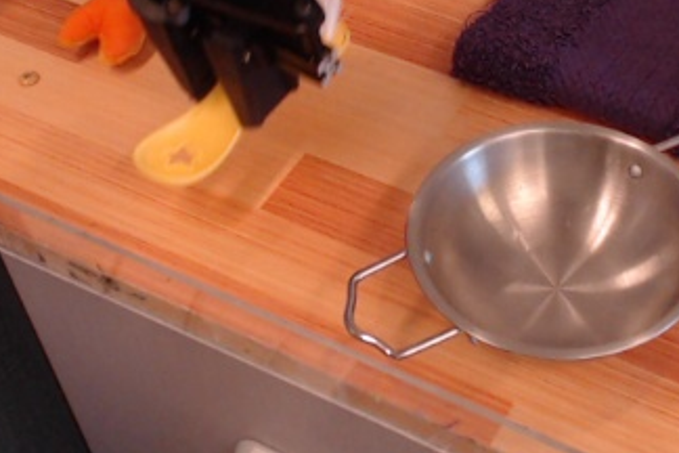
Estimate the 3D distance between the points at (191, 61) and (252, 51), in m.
0.04
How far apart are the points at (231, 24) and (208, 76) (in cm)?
5.4
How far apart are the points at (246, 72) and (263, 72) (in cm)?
0.8
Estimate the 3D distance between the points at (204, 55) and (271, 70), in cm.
2.9
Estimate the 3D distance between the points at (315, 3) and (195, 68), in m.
0.08
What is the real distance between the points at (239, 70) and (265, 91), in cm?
2.9
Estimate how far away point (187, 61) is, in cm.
45.1
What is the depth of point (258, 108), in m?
0.44
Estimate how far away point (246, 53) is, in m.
0.42
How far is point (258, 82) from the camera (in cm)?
42.8
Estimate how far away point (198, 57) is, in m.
0.46
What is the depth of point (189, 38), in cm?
44.7
